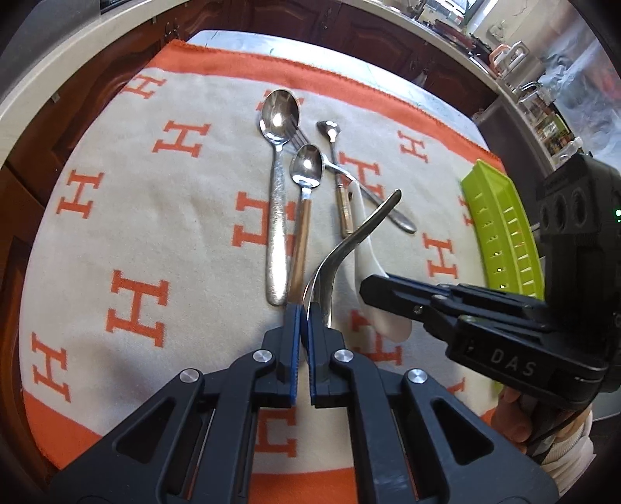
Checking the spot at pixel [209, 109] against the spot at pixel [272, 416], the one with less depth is the spot at pixel [272, 416].
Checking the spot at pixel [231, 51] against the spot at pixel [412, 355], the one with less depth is the spot at pixel [412, 355].
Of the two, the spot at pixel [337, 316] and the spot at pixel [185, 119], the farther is the spot at pixel [185, 119].
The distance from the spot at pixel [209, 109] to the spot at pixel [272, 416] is 271 mm.
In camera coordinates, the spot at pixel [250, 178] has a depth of 184 mm.
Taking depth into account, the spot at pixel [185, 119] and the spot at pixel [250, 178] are 99 mm apart.
